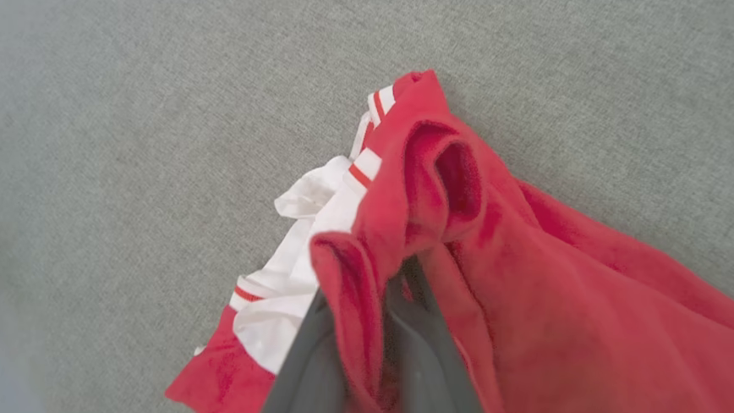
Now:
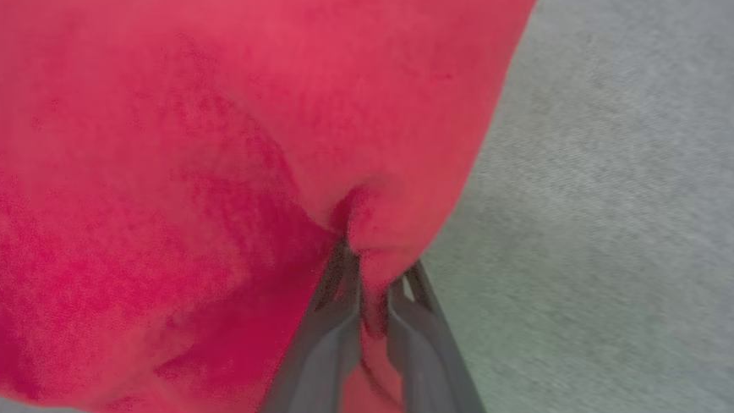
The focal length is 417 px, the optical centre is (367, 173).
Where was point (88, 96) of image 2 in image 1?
[680, 354]
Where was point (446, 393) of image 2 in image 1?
on the gripper
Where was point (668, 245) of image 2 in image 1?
out of view
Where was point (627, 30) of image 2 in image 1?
out of view
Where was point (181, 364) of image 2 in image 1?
out of view
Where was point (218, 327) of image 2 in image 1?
out of view
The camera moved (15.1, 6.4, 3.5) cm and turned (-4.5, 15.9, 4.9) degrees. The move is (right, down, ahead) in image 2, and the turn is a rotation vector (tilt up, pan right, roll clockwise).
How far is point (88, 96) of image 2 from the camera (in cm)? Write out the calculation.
Same point in image 1: (680, 354)
Lens distortion: too large to triangulate
Depth by eye: about 12.5 cm
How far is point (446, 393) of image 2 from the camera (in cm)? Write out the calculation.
Same point in image 1: it moves with the camera, so can't triangulate
Depth by eye: about 6.0 cm
